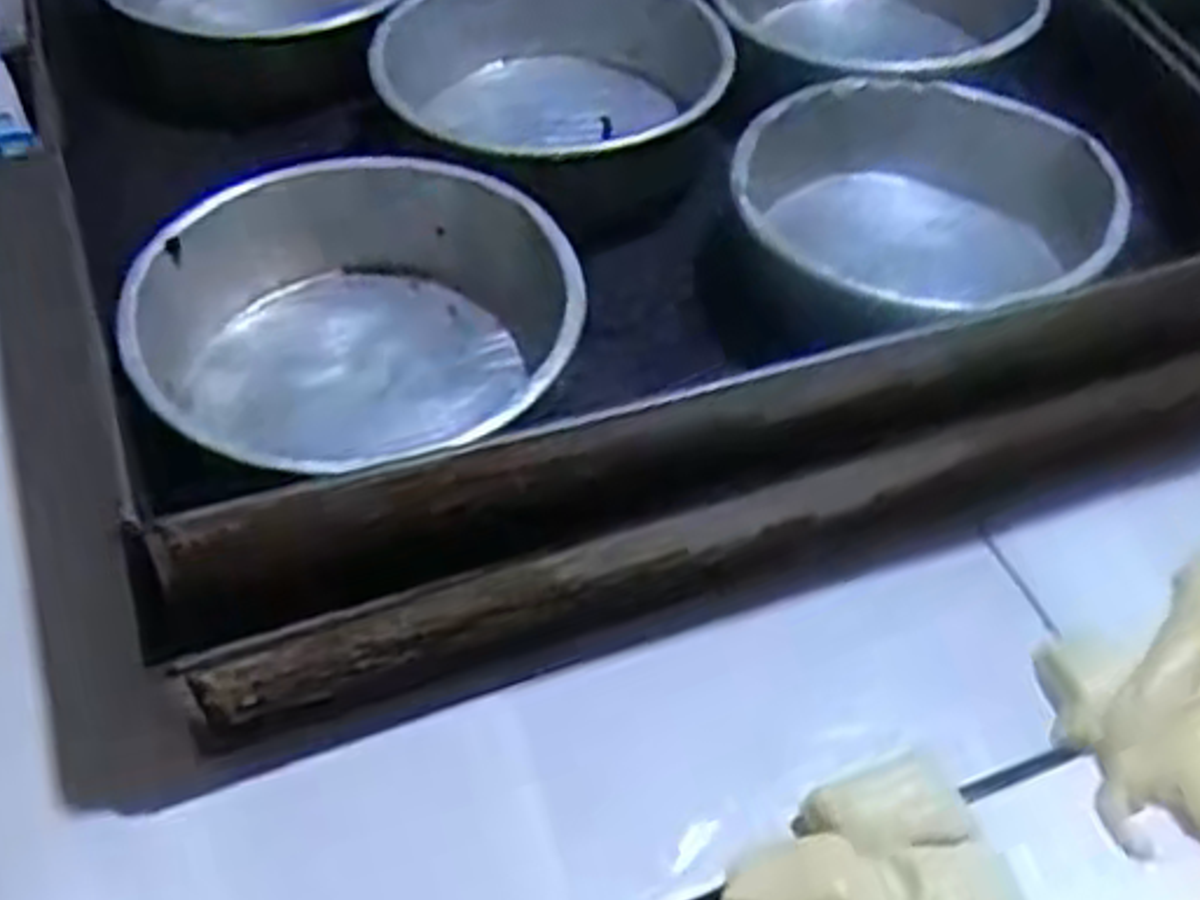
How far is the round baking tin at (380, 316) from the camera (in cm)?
49.4
